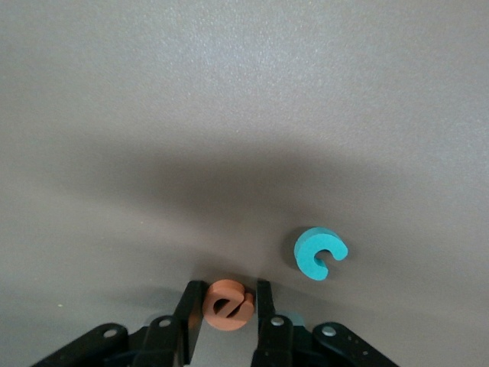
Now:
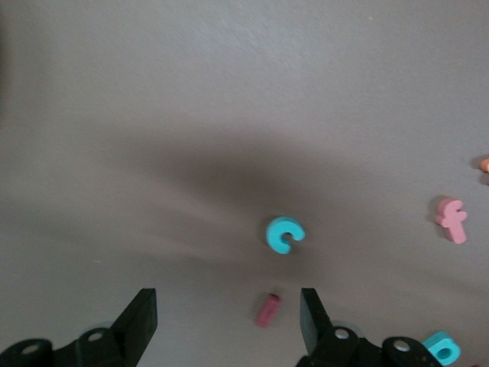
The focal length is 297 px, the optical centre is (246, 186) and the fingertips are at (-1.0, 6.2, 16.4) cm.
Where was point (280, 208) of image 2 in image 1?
[311, 217]
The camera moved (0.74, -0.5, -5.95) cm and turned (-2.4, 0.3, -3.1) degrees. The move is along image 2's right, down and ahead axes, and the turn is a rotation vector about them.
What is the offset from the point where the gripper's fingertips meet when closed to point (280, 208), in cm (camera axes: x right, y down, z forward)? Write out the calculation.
In image 1: (311, 217)
Lens distortion: small
Without the rotation = (311, 217) rotated by (2.4, -0.3, 3.1) degrees = (308, 208)
Parallax in x = 308 − 280 = 28 px
Pixels from centre = 308 − 246 = 62 px
Depth = (focal length × move right − pixels from centre × move ahead) / parallax = (297 × 0.74 − 62 × (-5.95)) / 28 = (219.78 − (-368.9)) / 28 = 588.68 / 28 = 21.0 cm
Right of the camera = (x − centre x) × depth / focal length = (280 − 246) × 21.0 / 297 = 2.4 cm
Down from the camera = (y − centre y) × depth / focal length = (208 − 186) × 21.0 / 297 = 1.6 cm
Offset = (right, down, depth) − fingertips = (2.4, 1.6, 21.0) − (-1.0, 6.2, 16.4) = (3.4, -4.6, 4.6) cm
Between the fingers? no
